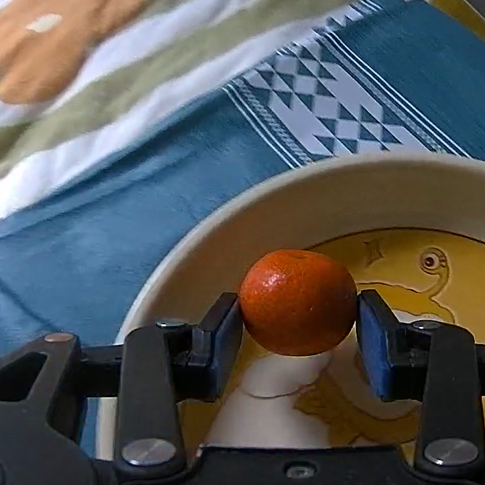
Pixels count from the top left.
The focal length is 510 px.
<question>Suppose a fan blew on the blue cloth at [447, 70] from the side that faces the centre of the picture. Which way would it get pushed, left or right?
(1) left
(2) right</question>
<answer>2</answer>
<question>Which way, left or right, is the correct direction to pan the camera to centre the blue cloth at [447, 70]?
(1) left
(2) right</question>
<answer>2</answer>
<question>To move the cream bowl at [447, 187] away from the middle of the image, do I slide it right or left?
(1) left
(2) right</question>
<answer>2</answer>
